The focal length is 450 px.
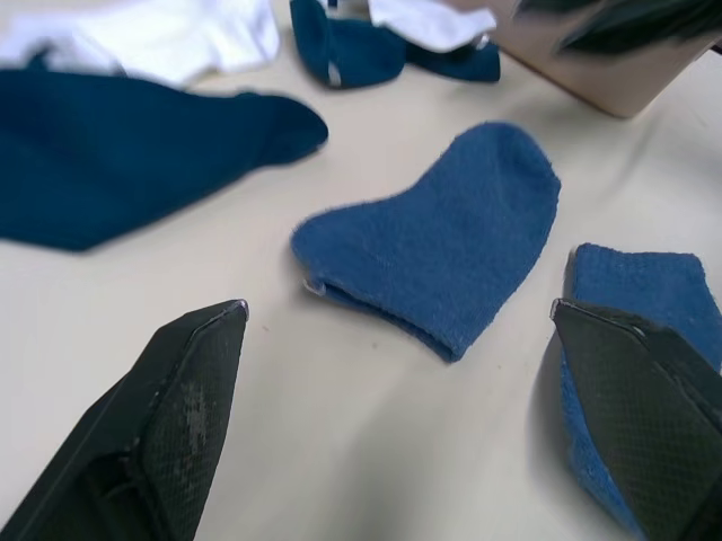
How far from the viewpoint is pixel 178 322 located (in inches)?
3.15

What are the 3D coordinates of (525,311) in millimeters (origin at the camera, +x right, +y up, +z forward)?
(77, -20, 208)

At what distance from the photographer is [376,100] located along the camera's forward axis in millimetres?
289

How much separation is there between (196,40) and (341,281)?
19.7 cm

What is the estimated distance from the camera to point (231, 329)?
0.092 metres

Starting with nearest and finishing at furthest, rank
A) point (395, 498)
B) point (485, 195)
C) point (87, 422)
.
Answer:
point (87, 422) → point (395, 498) → point (485, 195)

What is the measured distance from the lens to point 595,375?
84 mm

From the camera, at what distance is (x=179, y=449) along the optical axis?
66 millimetres

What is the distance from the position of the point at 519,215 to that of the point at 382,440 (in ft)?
0.459

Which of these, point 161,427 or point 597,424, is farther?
point 597,424

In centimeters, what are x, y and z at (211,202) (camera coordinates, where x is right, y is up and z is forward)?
(-6.8, 3.0, 20.2)

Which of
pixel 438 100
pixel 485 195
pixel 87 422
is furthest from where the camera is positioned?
pixel 438 100

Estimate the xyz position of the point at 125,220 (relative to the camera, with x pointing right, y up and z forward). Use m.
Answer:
(-0.095, 0.020, 0.179)

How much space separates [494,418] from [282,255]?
0.108 m

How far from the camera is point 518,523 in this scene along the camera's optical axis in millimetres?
147

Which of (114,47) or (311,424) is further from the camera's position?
(114,47)

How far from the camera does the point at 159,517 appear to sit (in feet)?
0.199

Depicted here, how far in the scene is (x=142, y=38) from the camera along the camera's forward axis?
258 mm

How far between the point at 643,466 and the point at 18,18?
0.340 metres

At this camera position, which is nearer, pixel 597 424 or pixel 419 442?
pixel 597 424

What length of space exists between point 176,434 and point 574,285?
20.5cm

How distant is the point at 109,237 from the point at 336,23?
0.234 meters

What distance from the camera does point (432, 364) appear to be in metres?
0.177
